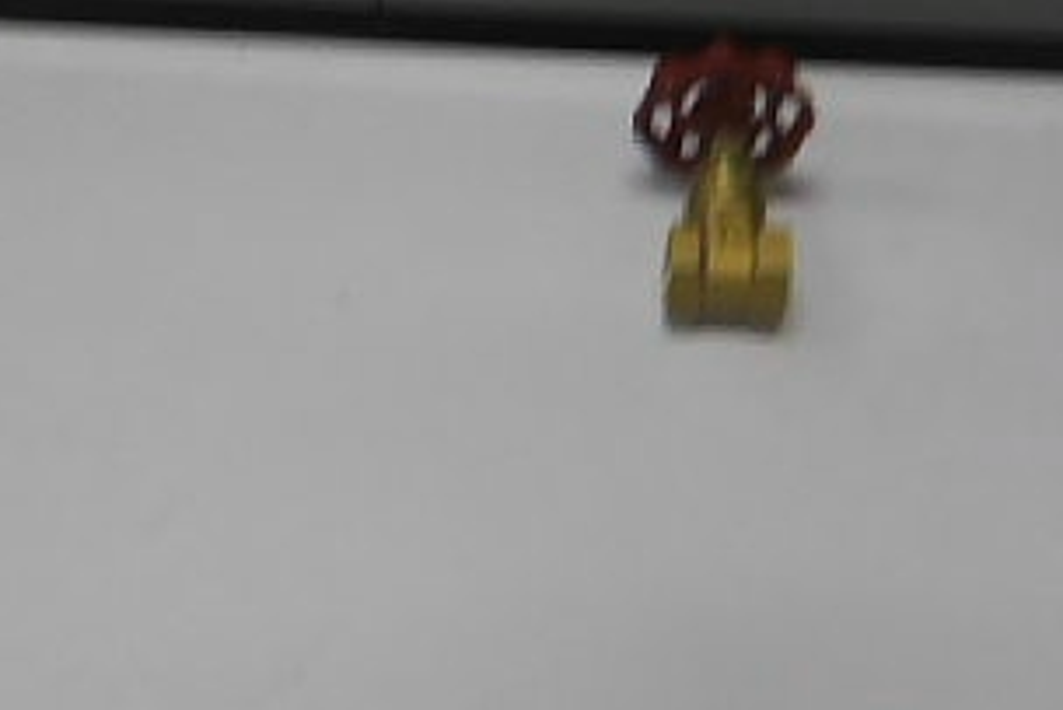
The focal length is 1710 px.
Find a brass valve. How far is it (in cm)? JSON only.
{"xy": [725, 113], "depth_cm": 49.3}
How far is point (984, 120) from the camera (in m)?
0.549
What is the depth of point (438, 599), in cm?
41.1
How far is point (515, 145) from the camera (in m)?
0.526
